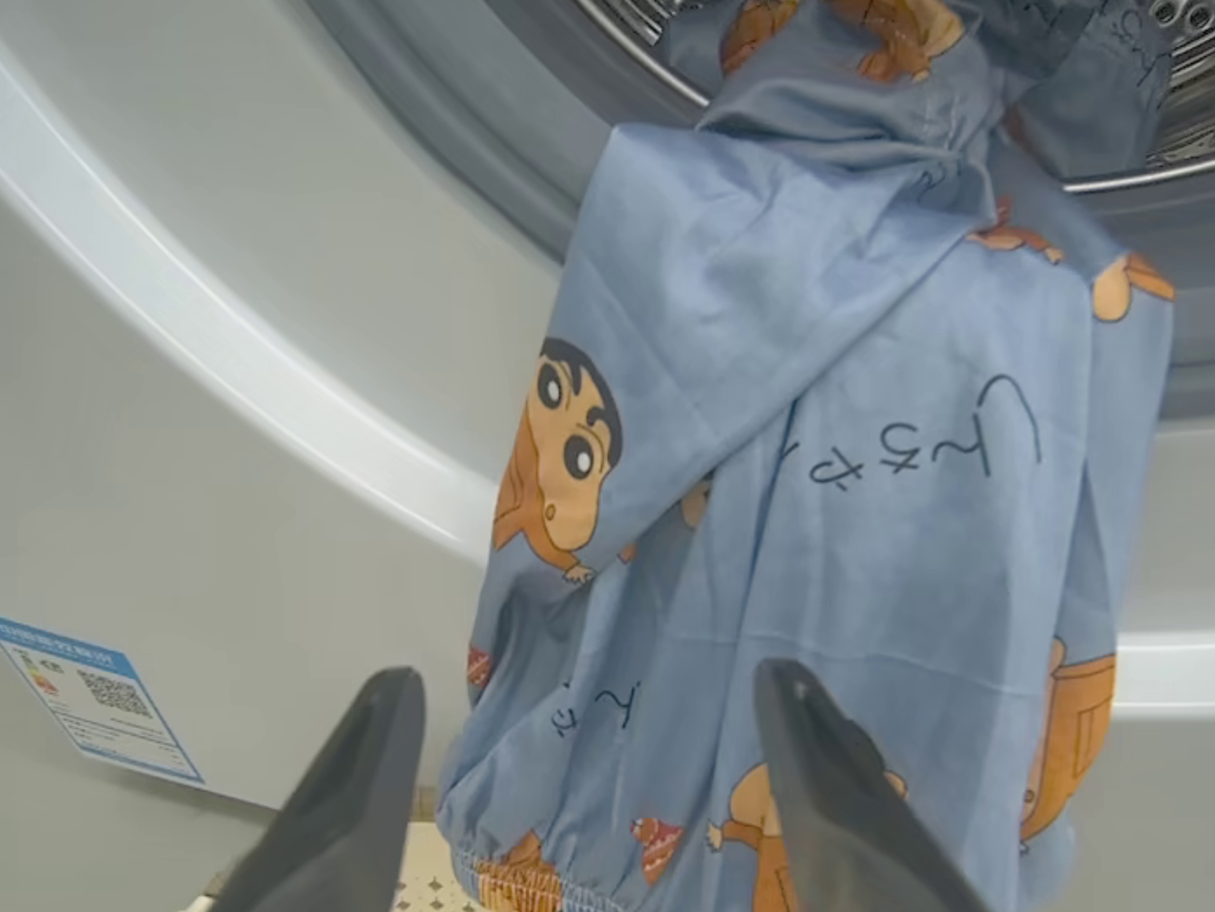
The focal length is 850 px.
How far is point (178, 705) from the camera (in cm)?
32.1
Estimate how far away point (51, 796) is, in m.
0.391
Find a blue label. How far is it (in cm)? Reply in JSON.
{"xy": [91, 693], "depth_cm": 32.9}
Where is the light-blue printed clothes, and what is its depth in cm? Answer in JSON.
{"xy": [852, 449], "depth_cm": 16.0}
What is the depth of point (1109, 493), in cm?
16.9
